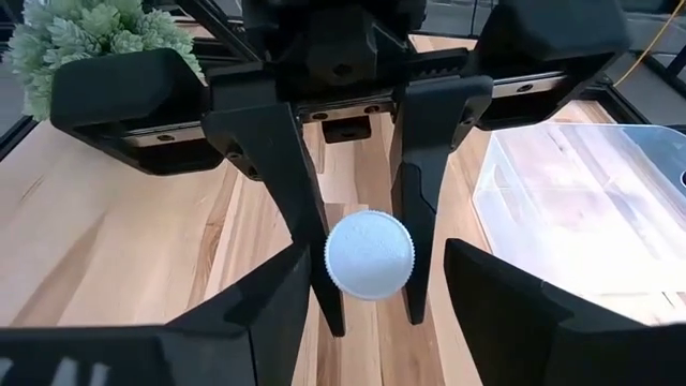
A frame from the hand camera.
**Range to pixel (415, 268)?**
12.3 cm.

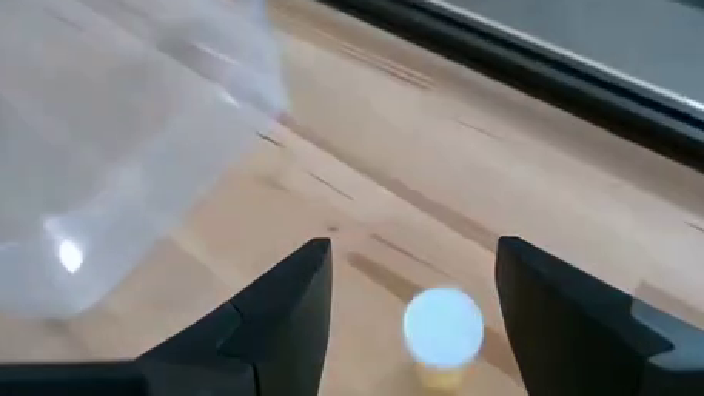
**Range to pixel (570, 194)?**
23.4 cm.

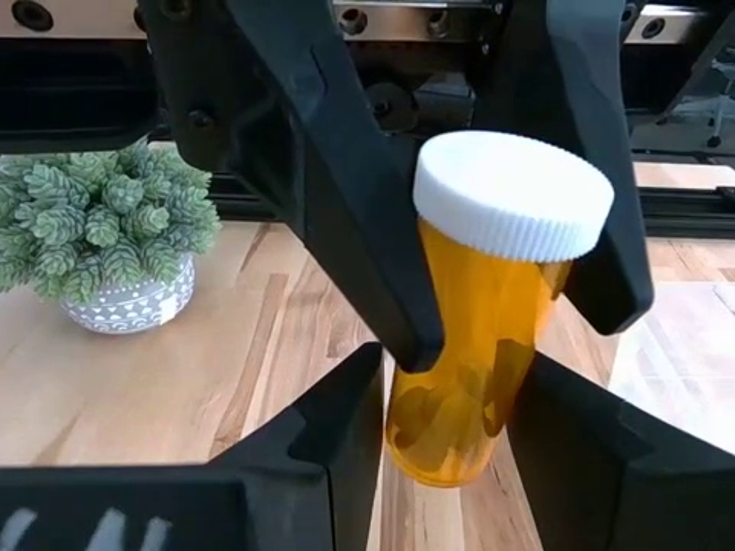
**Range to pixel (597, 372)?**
33.9 cm.

